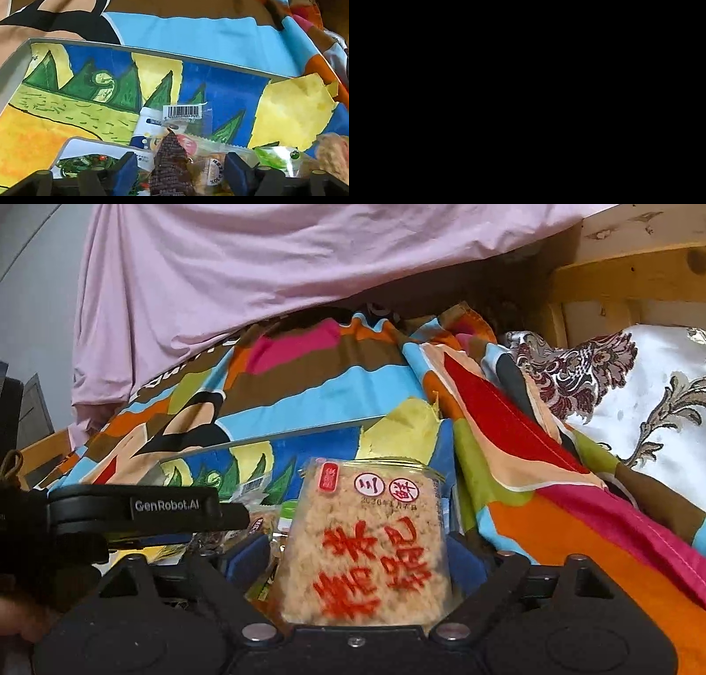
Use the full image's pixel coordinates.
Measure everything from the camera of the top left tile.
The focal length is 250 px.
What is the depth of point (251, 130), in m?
0.245
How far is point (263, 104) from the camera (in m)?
0.268
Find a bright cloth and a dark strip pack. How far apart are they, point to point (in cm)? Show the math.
Bright cloth: at (196, 28), depth ≈ 30.9 cm
Dark strip pack: at (169, 176), depth ≈ 16.0 cm
Difference in the image plane ≈ 14.2 cm
Depth difference = 30.9 − 16.0 = 14.9 cm
Total distance = √(difference in the image plane² + depth difference²) = √(14.2² + 14.9²) = 20.6 cm
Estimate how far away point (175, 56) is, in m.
0.262
